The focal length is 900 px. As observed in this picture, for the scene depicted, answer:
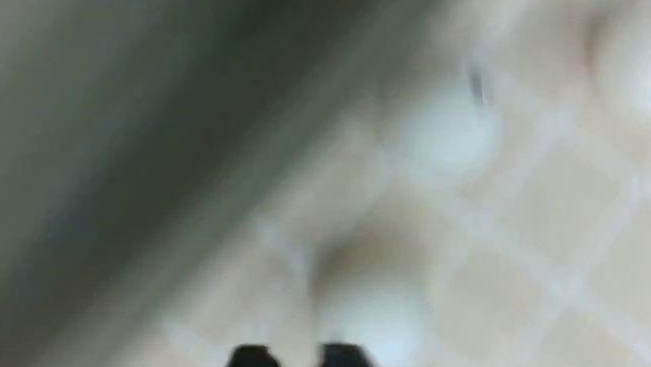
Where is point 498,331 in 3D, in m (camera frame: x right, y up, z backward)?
(0.060, -0.052, -0.320)

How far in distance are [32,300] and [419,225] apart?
0.435 feet

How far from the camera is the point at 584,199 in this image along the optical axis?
1.083 ft

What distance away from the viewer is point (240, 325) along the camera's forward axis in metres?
0.304

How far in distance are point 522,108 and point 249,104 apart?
0.102 m

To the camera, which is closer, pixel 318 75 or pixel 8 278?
pixel 318 75

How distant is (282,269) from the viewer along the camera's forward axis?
308 millimetres

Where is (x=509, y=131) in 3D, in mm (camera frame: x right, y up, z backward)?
(66, 18, -328)

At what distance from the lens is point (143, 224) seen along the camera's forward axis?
0.290 m

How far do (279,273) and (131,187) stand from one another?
0.191 feet

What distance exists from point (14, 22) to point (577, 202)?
204 millimetres

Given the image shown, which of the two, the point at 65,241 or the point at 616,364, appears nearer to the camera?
the point at 65,241

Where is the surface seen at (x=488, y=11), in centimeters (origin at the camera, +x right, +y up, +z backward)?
(5.9, 6.2, -33.2)

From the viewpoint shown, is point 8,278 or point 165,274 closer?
point 165,274

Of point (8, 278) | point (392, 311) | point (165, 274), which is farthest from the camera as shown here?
point (392, 311)

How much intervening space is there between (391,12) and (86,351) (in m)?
0.116

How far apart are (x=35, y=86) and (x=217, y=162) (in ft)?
0.234

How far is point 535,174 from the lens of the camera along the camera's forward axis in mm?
328

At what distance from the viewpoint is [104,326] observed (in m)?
0.227

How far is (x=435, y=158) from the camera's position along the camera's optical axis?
31.6 cm

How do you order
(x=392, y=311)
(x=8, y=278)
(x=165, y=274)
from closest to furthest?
(x=165, y=274) < (x=8, y=278) < (x=392, y=311)

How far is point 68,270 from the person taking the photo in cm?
28.7

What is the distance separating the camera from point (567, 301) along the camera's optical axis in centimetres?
32.5
